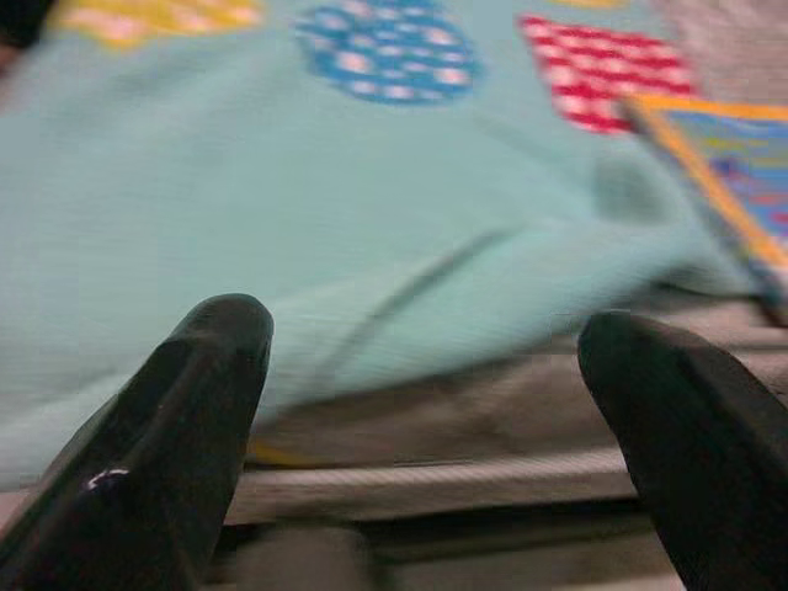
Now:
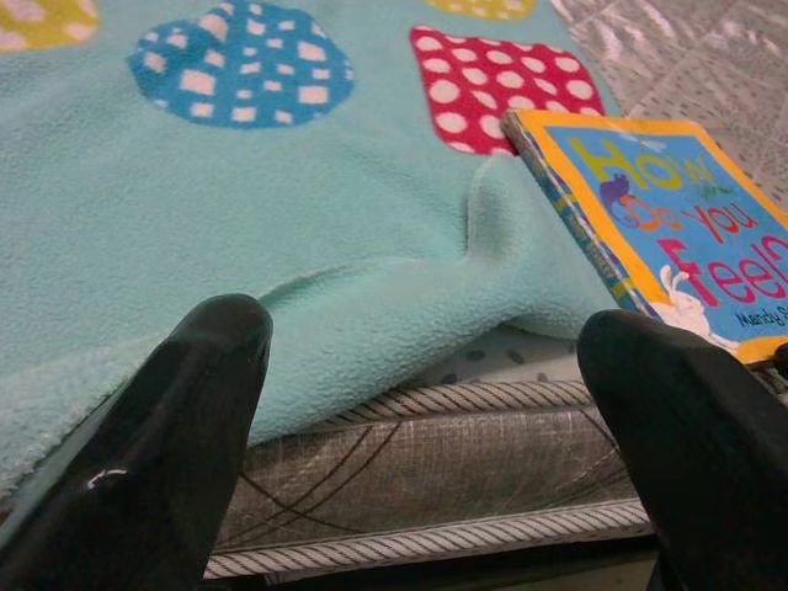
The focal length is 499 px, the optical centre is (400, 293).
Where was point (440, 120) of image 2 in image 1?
[560, 100]
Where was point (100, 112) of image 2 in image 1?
[282, 87]
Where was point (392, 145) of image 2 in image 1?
[525, 123]
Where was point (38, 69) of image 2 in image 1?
[226, 50]
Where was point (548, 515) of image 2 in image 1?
hidden
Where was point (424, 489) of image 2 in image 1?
[580, 416]
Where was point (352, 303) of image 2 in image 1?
[529, 254]
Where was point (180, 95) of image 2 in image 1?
[341, 74]
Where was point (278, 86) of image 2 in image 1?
[420, 67]
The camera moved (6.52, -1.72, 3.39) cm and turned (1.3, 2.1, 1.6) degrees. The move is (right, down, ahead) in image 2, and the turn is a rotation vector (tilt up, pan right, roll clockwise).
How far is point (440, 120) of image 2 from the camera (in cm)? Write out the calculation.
Match in image 1: (560, 100)
Lens distortion: small
Corrected for the turn = (560, 100) rotated by (-1.3, -2.1, -1.6) degrees = (534, 111)
Disparity in x = 534 - 440 = 94 px
Pixels from centre = 534 - 400 = 134 px
Depth = (focal length * move right - pixels from centre * move ahead) / disparity = (499 * 6.52 - 134 * 3.39) / 94 = (3253.48 - 454.26) / 94 = 2799.22 / 94 = 29.8 cm
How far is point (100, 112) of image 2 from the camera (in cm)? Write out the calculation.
Match in image 1: (282, 87)
Lens distortion: small
Corrected for the turn = (282, 87) rotated by (-1.3, -2.1, -1.6) degrees = (258, 102)
Disparity in x = 258 - 100 = 158 px
Pixels from centre = 258 - 400 = -142 px
Depth = (focal length * move right - pixels from centre * move ahead) / disparity = (499 * 6.52 - (-142) * 3.39) / 158 = (3253.48 - (-481.38)) / 158 = 3734.86 / 158 = 23.6 cm
